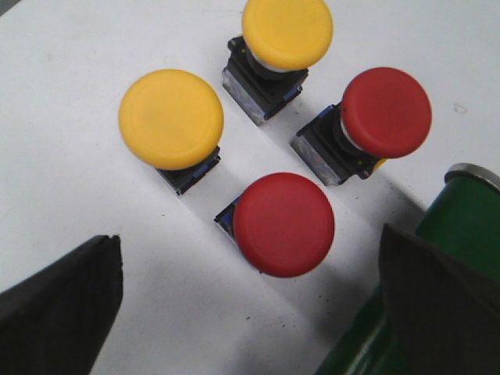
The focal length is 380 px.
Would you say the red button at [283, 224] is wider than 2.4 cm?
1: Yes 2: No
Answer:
1
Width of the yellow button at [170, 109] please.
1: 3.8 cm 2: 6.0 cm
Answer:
1
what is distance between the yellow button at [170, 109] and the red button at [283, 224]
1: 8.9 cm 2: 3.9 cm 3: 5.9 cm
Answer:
3
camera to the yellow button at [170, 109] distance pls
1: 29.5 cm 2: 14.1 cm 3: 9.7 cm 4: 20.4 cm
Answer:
2
